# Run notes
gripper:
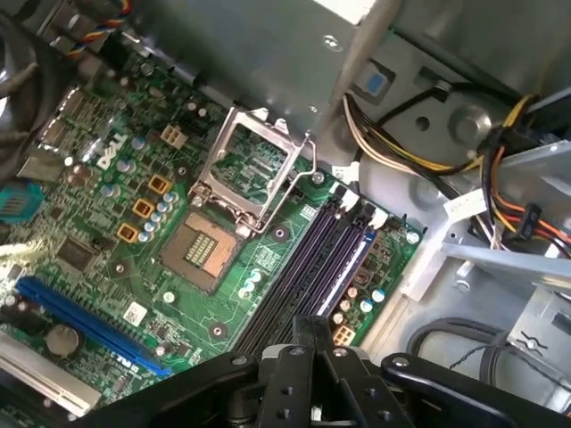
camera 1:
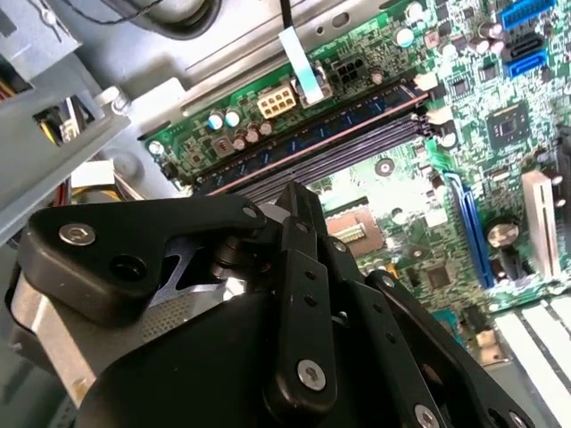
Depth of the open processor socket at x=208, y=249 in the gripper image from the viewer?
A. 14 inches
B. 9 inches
B
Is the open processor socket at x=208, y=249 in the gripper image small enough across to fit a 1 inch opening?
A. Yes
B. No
B
